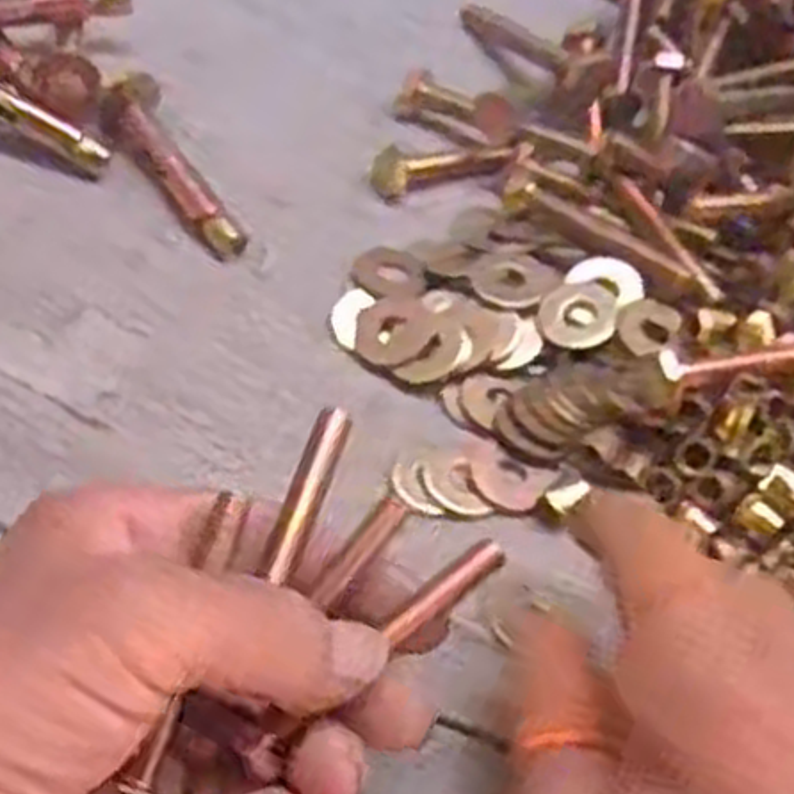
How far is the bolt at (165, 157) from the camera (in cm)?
37.0
